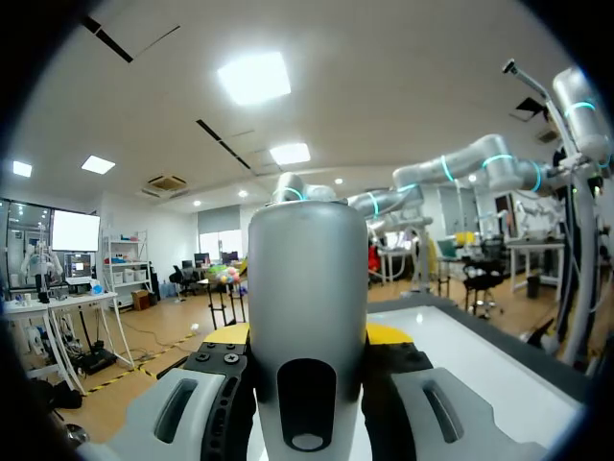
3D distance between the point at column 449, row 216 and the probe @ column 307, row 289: 5.96 metres
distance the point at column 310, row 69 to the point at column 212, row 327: 3.36 metres
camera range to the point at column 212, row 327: 2.47 metres
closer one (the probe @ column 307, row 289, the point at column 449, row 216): The probe @ column 307, row 289
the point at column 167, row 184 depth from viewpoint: 3.41 metres
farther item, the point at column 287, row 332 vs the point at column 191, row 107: The point at column 191, row 107
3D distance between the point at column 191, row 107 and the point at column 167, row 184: 2.54 metres
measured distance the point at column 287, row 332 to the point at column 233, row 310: 2.97 metres
